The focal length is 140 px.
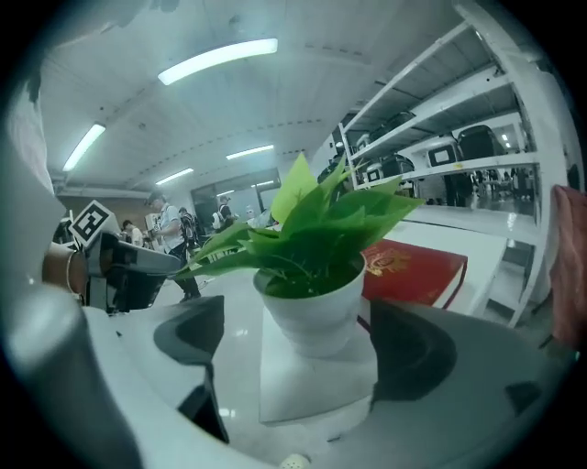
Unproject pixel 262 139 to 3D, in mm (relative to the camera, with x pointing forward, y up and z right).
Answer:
(3164, 2414, -777)

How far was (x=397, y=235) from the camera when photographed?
39.9cm

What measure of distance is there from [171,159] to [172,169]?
0.60m

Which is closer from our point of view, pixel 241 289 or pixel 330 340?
pixel 330 340

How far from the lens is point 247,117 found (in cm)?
215.3

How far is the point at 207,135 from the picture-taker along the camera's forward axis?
226.8cm

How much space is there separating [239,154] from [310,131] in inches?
76.57

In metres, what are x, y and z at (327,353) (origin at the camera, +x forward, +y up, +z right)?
(0.117, -0.128, 0.037)

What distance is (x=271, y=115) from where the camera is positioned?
229.0 cm

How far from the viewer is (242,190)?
481.9cm

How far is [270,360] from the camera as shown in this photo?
13.0cm

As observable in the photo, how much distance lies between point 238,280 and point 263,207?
341.9cm

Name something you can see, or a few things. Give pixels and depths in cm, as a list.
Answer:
- white pot (317,316): 9.5 cm

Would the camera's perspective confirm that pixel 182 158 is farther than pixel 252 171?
No

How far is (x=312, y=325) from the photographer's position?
9.9cm

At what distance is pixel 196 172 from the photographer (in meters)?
3.79

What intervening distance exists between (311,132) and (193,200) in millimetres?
4770

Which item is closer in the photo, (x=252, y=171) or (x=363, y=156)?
(x=363, y=156)
